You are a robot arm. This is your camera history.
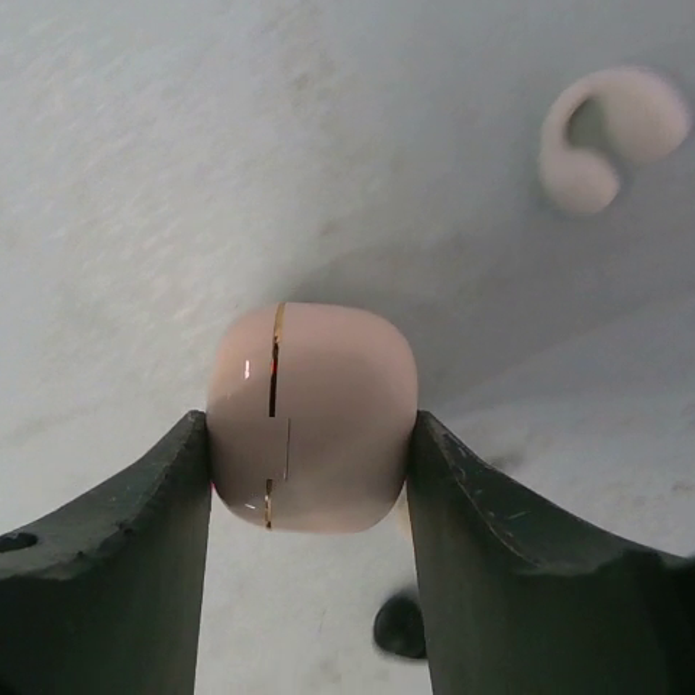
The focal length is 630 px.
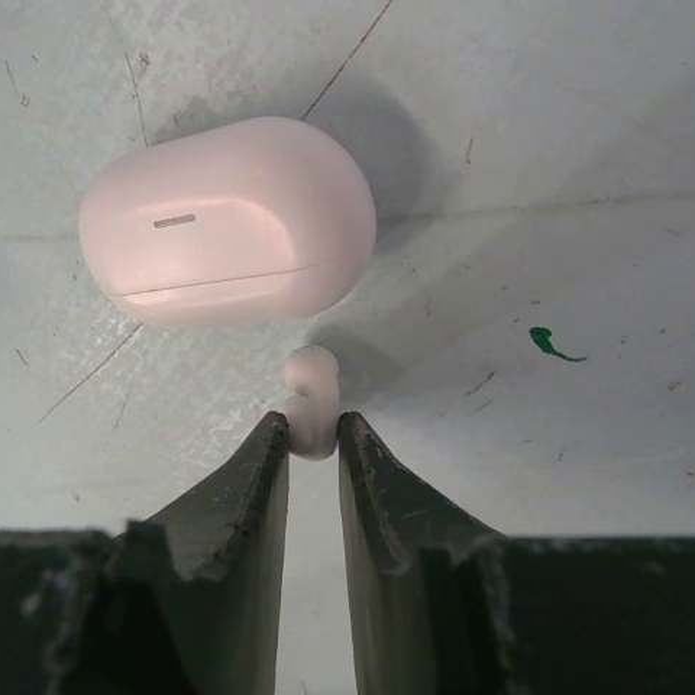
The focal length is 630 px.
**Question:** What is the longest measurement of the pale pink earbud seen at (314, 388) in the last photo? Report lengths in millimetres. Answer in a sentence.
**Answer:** The longest side of the pale pink earbud seen at (314, 388) in the last photo is approximately 27mm.

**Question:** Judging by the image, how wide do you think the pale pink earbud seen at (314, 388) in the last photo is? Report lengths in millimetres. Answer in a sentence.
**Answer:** The width across the pale pink earbud seen at (314, 388) in the last photo works out to 13mm.

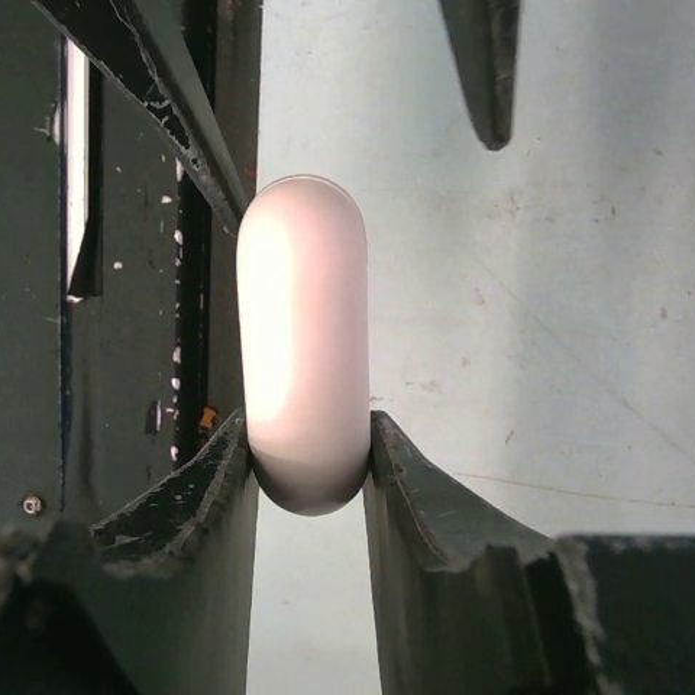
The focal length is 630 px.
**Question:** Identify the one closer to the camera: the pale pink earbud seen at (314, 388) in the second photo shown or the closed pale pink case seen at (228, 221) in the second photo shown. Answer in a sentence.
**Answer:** Between the pale pink earbud seen at (314, 388) in the second photo shown and the closed pale pink case seen at (228, 221) in the second photo shown, the one more in the foreground is the closed pale pink case.

